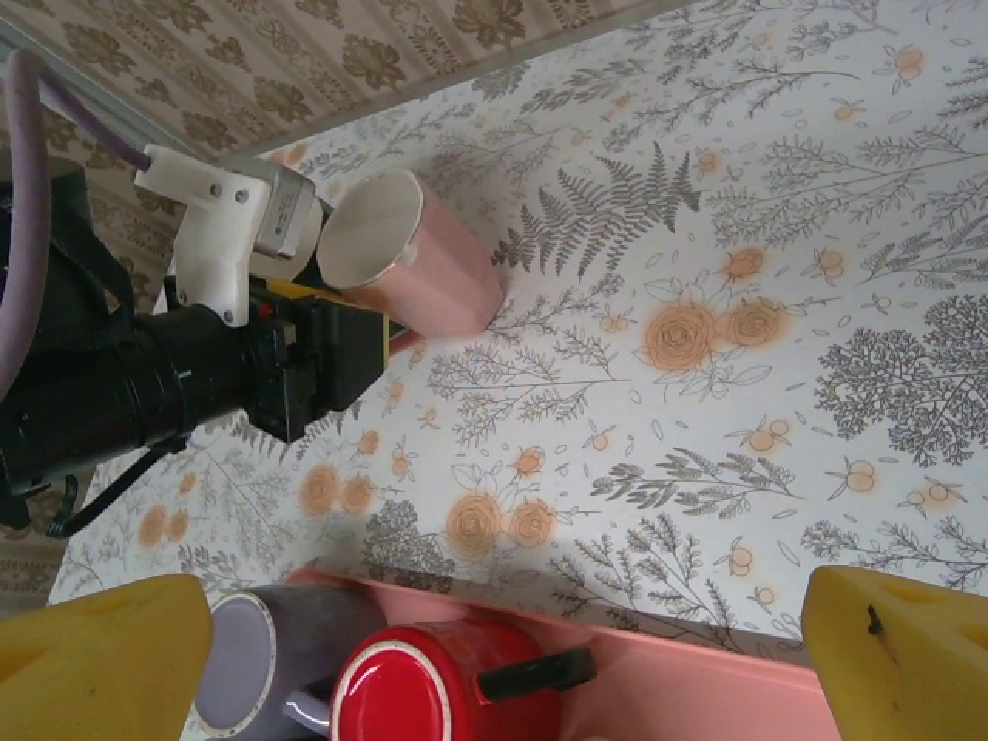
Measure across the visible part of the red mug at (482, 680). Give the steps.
Actual size ≈ 12.0 cm
Endpoints: (338, 680), (588, 680)
Size in the image = 588 - 338 = 250 px
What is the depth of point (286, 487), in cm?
48.5
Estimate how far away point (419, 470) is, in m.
0.422
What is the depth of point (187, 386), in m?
0.264
